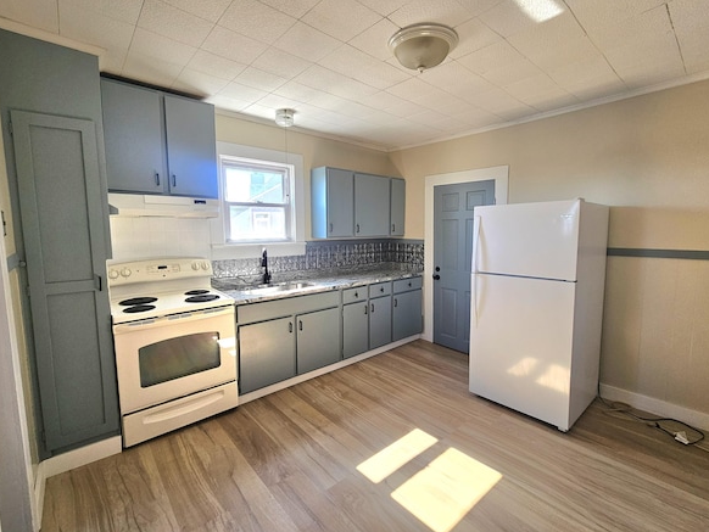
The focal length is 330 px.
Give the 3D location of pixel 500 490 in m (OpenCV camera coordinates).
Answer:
(0.79, 1.22, 1.81)

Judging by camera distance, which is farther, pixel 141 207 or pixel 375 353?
pixel 375 353

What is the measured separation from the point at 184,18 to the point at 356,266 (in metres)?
3.04

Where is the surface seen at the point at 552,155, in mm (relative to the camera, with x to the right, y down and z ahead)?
(1794, -1006, 2970)

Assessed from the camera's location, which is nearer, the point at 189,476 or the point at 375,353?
the point at 189,476

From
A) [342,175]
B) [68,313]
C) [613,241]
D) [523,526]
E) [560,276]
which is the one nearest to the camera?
[523,526]

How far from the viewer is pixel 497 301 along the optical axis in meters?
2.57

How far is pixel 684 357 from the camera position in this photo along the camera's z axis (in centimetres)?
241

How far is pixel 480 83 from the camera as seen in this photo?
2331mm

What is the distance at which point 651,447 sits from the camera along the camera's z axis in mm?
2155

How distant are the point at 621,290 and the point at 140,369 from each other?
11.7 ft

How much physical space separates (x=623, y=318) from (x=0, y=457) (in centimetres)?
385

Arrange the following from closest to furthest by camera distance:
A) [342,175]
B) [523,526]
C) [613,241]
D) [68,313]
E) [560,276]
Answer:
[523,526], [68,313], [560,276], [613,241], [342,175]

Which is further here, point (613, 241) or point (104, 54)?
point (613, 241)

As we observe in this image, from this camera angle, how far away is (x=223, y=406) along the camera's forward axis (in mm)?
2481

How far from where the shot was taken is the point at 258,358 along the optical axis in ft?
8.88

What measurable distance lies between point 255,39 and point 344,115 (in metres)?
1.32

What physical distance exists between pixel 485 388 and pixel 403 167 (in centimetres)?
282

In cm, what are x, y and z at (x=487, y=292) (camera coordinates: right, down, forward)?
(106, 21, 262)

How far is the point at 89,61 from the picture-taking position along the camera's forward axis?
1.85 metres

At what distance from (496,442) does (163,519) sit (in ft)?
6.46

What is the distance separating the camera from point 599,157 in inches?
106

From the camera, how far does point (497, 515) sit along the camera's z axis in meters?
1.66
